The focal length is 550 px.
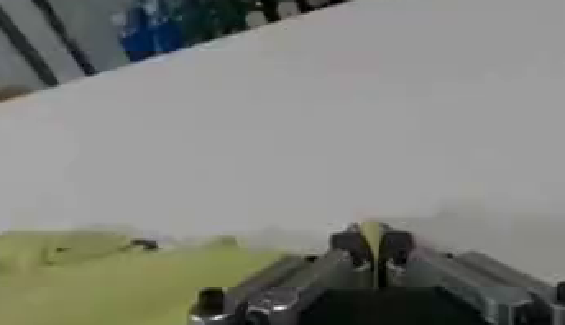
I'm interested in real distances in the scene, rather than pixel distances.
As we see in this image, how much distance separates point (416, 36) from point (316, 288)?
231 millimetres

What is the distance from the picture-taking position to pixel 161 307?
255 mm

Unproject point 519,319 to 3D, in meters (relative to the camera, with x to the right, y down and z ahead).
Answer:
(0.060, 0.040, 0.134)

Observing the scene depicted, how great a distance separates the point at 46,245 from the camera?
323 millimetres

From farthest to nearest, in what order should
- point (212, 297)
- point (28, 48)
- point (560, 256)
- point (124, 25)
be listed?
point (28, 48) → point (124, 25) → point (560, 256) → point (212, 297)

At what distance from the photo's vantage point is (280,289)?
6.11 inches

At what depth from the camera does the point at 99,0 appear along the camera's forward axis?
1.297 m

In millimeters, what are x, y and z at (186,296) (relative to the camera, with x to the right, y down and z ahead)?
(-41, 58, 249)

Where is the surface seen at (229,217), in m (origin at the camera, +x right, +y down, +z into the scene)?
(-0.026, 0.028, 0.287)

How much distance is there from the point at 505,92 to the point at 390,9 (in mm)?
138

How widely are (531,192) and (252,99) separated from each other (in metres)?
0.197

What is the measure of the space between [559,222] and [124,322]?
0.194 metres

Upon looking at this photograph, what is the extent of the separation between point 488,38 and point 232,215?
18.1cm

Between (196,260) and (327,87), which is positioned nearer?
(196,260)

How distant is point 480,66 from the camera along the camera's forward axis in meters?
0.294

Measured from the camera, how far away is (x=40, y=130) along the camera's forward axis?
17.69 inches

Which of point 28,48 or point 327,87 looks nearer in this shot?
point 327,87

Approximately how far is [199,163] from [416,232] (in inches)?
5.88

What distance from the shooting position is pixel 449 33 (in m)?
0.330

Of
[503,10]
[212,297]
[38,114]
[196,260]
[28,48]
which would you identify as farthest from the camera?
[28,48]

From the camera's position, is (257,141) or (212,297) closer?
(212,297)

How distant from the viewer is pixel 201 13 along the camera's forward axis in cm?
120.0

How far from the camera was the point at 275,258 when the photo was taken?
0.241 metres
